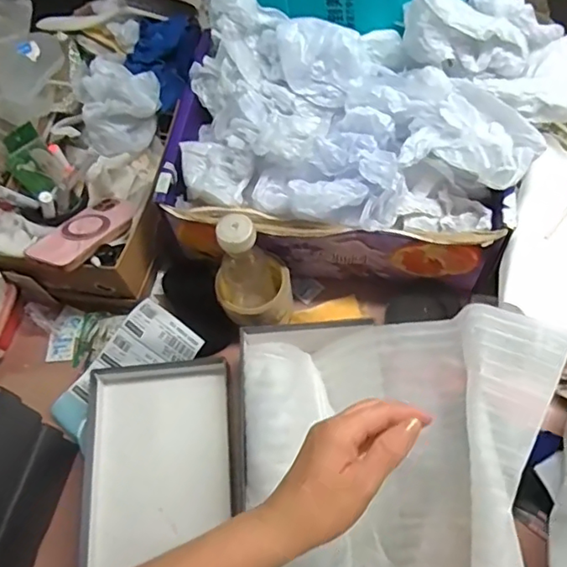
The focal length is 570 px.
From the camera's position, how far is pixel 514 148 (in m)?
0.605

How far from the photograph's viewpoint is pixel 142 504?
64.1 cm

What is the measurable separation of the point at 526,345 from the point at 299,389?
0.234 meters

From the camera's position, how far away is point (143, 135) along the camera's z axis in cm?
79.5

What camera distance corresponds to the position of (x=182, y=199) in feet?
2.273

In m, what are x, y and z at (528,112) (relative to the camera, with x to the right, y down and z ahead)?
(0.273, -0.190, 0.635)

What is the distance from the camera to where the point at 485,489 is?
0.451 meters

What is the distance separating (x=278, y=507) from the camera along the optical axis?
37.6 cm

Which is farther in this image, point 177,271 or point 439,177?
point 177,271

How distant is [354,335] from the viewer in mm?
653

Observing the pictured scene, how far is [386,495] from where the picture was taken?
55.8cm

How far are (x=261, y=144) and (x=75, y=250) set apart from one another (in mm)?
257

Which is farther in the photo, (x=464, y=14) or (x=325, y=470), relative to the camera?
(x=464, y=14)

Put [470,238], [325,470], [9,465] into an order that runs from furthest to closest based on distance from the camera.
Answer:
[470,238] > [9,465] > [325,470]

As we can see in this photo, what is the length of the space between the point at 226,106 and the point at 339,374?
0.365 metres

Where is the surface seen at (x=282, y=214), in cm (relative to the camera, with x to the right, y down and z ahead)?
(-0.1, -7.8, 65.0)

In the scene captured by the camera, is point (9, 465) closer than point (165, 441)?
Yes

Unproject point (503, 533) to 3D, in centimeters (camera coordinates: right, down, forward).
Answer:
(17.0, 19.3, 43.0)

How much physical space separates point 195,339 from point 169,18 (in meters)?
0.453

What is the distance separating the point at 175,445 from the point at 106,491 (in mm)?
90

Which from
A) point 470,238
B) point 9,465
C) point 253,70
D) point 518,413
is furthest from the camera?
point 253,70

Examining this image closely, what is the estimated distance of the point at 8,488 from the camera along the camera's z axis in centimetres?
56.3

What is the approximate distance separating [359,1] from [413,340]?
16.58 inches
